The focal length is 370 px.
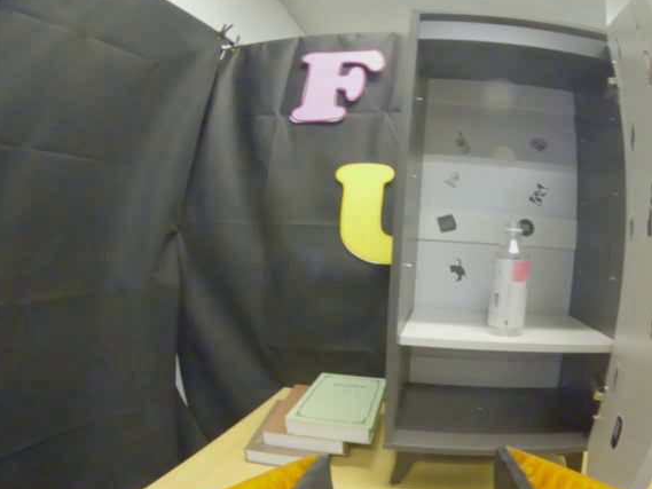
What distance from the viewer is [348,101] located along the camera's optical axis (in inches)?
42.54

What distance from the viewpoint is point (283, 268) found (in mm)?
1056

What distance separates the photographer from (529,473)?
0.313 feet

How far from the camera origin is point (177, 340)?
1087 millimetres

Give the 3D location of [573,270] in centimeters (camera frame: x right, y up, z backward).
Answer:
(54.3, -5.8, -67.5)

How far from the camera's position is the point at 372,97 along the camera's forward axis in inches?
41.70

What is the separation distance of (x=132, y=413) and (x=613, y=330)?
119.5 centimetres

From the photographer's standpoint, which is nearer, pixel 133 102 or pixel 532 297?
pixel 532 297

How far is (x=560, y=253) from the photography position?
2.271ft

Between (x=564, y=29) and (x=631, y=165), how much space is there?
0.318 m

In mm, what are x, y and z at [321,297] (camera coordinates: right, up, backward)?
(-15, -166, -1021)

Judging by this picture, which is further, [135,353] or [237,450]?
[135,353]

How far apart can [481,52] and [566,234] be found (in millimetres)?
488

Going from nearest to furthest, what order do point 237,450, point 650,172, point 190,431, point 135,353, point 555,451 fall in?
point 650,172
point 555,451
point 237,450
point 135,353
point 190,431

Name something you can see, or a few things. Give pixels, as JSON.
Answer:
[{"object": "grey cabinet", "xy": [416, 236]}, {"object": "clear bottle", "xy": [508, 280]}]

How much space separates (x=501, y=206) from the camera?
74.6 centimetres

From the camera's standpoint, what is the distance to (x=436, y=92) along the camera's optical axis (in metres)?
0.814

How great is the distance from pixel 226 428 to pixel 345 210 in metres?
0.902
